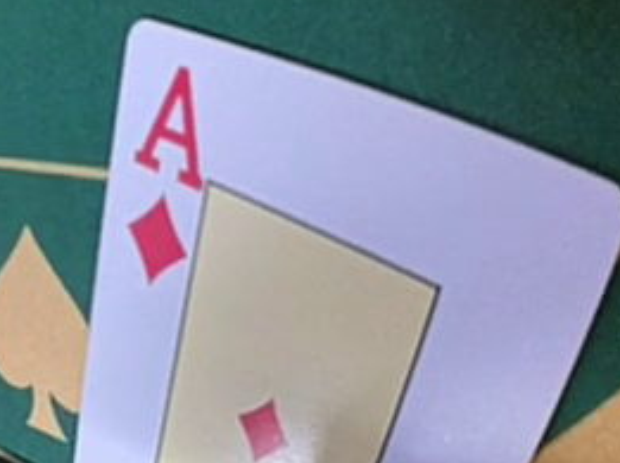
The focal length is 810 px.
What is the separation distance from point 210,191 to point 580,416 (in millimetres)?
49

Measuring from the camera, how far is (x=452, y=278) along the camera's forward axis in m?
0.080

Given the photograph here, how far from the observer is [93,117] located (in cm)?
10.4

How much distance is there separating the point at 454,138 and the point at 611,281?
0.020 meters

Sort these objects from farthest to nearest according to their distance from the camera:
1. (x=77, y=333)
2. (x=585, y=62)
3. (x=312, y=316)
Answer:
1. (x=77, y=333)
2. (x=312, y=316)
3. (x=585, y=62)

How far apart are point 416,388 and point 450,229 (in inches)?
0.70

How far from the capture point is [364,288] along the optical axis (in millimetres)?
86

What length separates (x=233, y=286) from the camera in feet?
0.317

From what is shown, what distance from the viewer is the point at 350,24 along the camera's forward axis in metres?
0.081

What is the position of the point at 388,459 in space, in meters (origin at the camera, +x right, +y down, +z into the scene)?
(0.009, 0.026, 0.089)

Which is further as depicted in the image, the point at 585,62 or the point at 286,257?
the point at 286,257

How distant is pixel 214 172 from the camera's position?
3.72 inches

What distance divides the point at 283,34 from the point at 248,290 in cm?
3.0

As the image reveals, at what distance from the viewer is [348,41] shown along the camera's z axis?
82 millimetres

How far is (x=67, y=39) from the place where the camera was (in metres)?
0.104

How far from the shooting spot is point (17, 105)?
0.112 metres

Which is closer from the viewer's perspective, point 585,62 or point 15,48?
point 585,62

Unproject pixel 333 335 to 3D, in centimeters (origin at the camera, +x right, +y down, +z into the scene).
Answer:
(0.3, 1.2, 9.0)

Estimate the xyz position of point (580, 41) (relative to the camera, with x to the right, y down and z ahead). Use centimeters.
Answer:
(2.5, -1.7, 6.9)

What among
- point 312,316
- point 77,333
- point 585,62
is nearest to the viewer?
point 585,62

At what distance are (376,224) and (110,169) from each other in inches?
1.56

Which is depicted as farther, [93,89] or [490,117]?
[93,89]
